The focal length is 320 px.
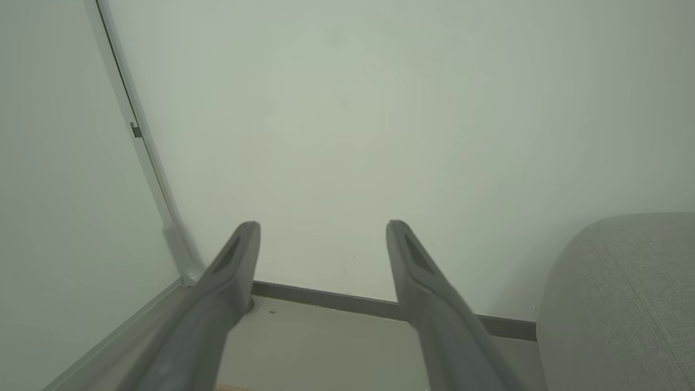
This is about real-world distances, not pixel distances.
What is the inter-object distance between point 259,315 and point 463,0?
80.8cm

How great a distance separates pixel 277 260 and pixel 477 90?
0.602 metres

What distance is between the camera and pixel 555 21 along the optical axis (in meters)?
0.446

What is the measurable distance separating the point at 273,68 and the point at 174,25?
9.31 inches

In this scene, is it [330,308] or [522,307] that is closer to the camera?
[522,307]

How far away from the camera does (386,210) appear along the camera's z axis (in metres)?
0.652

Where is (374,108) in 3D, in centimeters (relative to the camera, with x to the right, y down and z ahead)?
(4.6, -15.5, 57.9)

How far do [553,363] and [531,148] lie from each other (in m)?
0.327

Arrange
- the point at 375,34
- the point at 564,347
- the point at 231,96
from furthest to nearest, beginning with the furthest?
the point at 231,96
the point at 375,34
the point at 564,347

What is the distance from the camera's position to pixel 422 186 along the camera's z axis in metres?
0.607

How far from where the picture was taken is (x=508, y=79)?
494mm

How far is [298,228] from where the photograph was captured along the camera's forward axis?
2.462ft

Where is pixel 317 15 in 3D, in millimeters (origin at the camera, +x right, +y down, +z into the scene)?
(-53, -301, 546)

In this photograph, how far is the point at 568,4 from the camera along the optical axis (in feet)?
1.422

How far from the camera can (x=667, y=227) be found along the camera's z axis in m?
0.390

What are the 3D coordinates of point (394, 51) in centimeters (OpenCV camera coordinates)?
(7.3, -23.3, 53.1)

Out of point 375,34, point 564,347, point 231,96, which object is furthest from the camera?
point 231,96

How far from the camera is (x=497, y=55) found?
0.486 m

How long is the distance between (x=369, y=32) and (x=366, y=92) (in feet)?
0.302

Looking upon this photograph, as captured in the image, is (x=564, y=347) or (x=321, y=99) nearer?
(x=564, y=347)

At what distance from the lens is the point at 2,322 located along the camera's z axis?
50.9 centimetres

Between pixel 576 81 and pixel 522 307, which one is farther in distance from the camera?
pixel 522 307

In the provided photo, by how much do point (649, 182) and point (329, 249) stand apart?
588 millimetres
